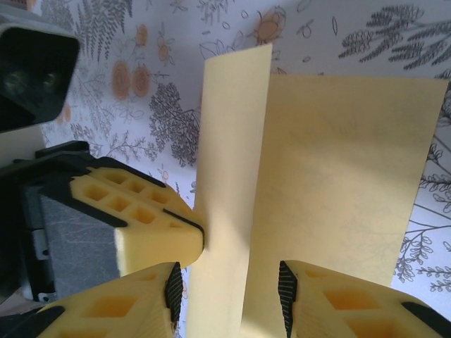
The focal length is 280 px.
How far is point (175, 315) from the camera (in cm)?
8.2
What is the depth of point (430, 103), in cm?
10.8
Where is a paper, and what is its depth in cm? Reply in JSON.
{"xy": [342, 151], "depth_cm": 13.5}
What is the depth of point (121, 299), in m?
0.07
